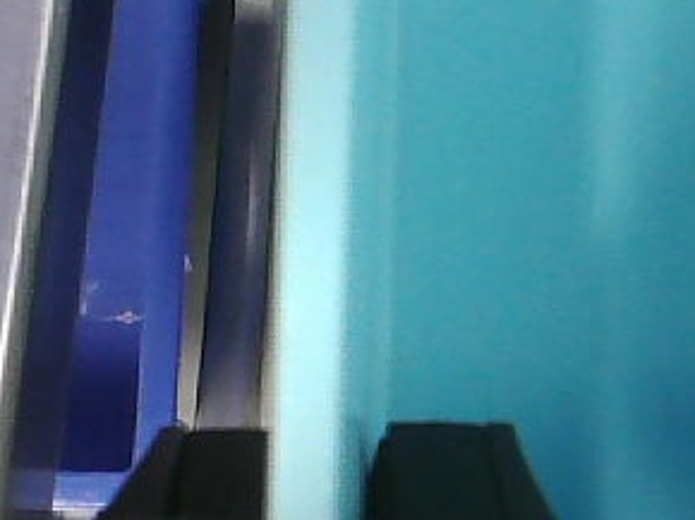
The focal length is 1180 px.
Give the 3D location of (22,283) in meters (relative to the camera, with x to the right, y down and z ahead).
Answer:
(-0.055, 0.004, 0.202)

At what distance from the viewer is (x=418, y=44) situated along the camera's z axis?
0.612 ft

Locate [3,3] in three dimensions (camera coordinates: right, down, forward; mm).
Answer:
(-62, -47, 212)

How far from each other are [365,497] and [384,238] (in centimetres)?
4.2

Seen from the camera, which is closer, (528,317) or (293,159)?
(293,159)

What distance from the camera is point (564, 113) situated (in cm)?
19.4

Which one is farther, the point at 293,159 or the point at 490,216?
the point at 490,216

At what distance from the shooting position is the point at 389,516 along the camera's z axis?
0.10m

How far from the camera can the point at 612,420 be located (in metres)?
0.19

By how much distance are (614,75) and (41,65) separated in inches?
3.92

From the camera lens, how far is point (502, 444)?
106 mm

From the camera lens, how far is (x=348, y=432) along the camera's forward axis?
0.324 feet

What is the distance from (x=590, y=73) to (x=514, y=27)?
15mm

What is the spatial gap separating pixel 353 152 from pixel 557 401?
101 mm

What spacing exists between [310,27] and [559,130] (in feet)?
0.33

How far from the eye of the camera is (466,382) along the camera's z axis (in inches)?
7.48

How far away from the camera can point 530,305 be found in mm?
192

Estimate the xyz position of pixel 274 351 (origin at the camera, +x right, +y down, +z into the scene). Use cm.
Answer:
(-0.6, 0.7, 9.8)

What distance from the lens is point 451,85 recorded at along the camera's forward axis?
189mm

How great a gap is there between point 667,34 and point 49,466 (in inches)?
5.16
